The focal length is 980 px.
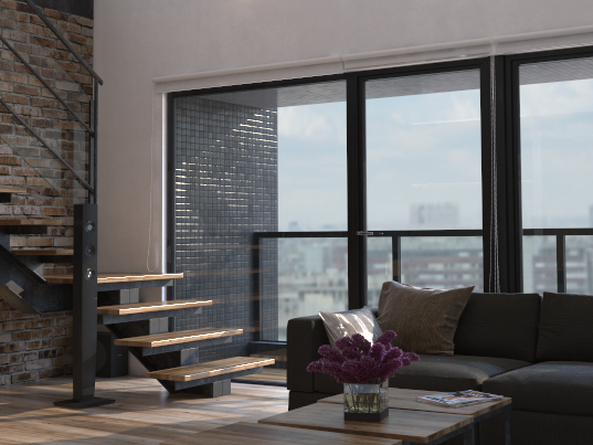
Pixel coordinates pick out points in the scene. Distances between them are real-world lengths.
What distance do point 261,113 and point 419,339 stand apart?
2.27 m

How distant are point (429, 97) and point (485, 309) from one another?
150 centimetres

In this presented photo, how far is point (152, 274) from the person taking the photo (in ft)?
22.7

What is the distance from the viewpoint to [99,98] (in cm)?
751

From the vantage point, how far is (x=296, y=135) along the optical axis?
21.5 feet

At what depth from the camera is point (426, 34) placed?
591cm

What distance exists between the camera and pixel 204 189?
7.00 metres

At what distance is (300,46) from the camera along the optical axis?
6451mm

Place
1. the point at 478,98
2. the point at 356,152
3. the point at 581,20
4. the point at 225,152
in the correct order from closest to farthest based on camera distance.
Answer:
the point at 581,20, the point at 478,98, the point at 356,152, the point at 225,152

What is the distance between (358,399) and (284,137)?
11.2 ft

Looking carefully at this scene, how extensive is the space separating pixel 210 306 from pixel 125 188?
114 cm

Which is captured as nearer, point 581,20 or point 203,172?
point 581,20

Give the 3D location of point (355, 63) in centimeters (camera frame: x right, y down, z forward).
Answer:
(37, -101, 619)

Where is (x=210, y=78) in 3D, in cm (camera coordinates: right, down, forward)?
(-60, -101, 687)

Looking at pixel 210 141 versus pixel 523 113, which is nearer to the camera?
pixel 523 113

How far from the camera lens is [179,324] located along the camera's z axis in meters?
7.12

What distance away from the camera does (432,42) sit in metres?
5.89

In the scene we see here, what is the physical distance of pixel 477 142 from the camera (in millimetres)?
5806

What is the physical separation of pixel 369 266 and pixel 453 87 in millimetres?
1253

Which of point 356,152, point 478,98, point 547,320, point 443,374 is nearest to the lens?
point 443,374

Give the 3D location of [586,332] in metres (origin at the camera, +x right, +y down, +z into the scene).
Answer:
(1.44, 0.55, 4.79)

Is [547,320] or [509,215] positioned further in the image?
[509,215]

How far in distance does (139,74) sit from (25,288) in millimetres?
1816
